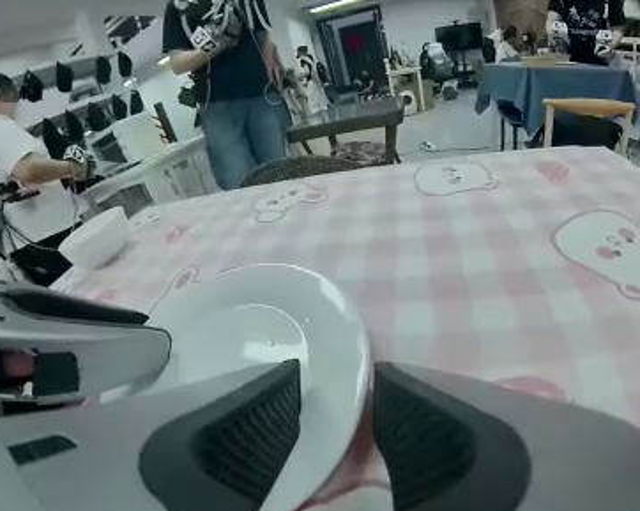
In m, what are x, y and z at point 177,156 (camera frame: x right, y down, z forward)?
(-0.836, -0.565, 1.404)

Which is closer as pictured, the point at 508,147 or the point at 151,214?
the point at 151,214

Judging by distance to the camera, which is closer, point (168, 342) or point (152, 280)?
point (168, 342)

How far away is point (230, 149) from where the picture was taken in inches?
46.84

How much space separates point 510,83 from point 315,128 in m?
1.132

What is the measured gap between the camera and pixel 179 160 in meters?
1.412

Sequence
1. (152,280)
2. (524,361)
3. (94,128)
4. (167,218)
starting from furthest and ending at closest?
1. (94,128)
2. (167,218)
3. (152,280)
4. (524,361)

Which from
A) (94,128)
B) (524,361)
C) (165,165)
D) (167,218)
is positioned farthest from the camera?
(94,128)

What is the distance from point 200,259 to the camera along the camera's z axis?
9.70 inches

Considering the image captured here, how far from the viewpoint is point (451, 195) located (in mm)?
219

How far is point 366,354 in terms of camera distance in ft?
0.365

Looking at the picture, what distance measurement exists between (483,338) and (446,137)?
11.065ft

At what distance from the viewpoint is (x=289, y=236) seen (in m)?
0.237

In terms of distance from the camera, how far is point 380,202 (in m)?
0.240

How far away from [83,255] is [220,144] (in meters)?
1.059

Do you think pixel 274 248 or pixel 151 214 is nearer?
pixel 274 248

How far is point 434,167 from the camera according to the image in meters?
0.272

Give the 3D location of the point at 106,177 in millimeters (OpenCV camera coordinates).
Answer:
(-1463, -506, 1523)

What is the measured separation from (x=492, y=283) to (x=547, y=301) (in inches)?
1.24

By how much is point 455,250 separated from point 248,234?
0.187 meters

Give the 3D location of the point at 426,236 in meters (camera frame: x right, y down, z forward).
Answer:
(0.078, -0.013, 0.186)

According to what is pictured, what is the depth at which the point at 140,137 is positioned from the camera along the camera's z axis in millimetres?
1360

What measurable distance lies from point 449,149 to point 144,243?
2838mm
